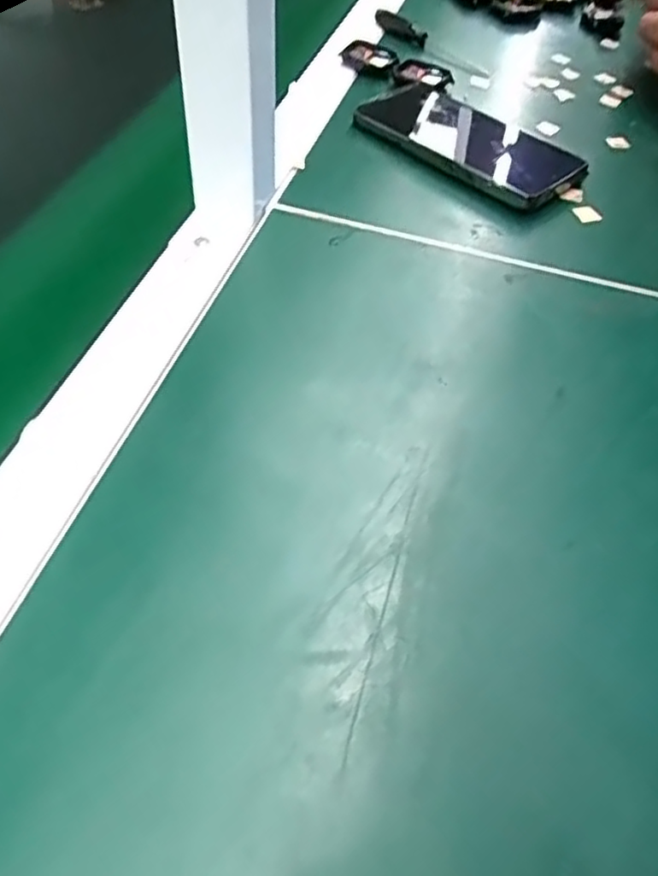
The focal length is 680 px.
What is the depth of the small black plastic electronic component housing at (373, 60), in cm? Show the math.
Opposite edges: (340, 52), (394, 66)
Real size ≈ 4.8 cm
Size in pixels = √((394 - 340)² + (66 - 52)²) = 56 px
Depth = focal length × real size / size in pixels = 680 × 4.8 / 56 = 58.3 cm
